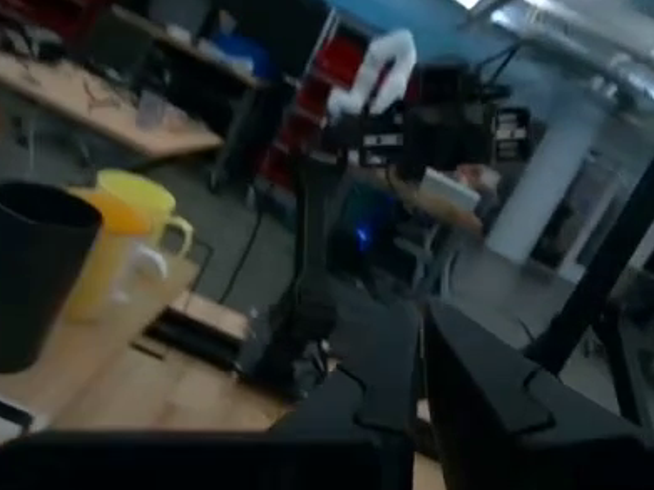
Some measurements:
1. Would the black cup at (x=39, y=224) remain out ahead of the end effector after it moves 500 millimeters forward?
nope
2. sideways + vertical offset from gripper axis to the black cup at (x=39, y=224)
Move the gripper 236 millimeters left and 59 millimeters down.
